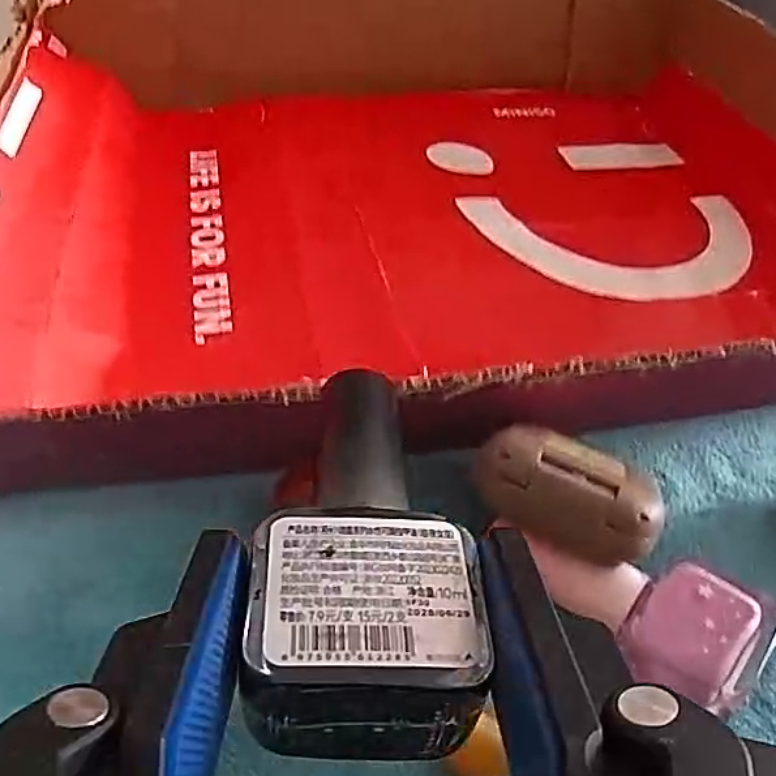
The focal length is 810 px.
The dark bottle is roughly 32 mm across.
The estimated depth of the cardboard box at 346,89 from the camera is 418 mm.
